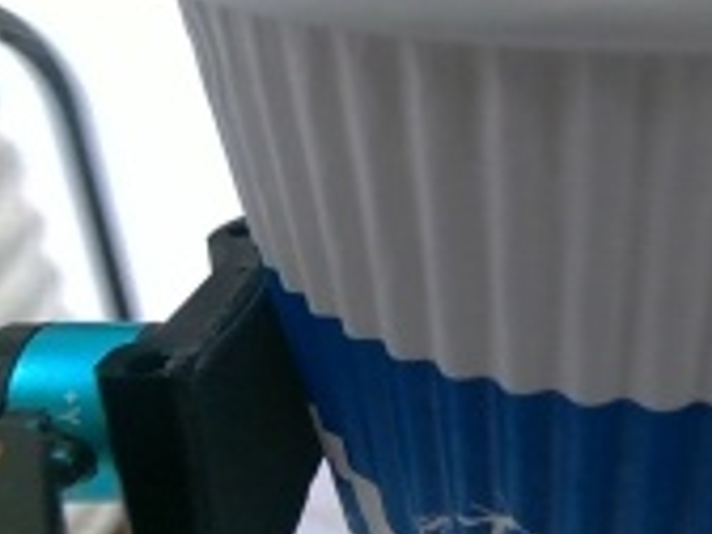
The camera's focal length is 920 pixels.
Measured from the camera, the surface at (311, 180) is 6.5cm away.
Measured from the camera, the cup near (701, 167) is 4.9cm away.
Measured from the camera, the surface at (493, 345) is 6.2cm away.
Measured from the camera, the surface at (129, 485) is 8.2cm away.
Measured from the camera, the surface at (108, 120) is 42.7cm away.
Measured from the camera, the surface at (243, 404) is 8.3cm away.
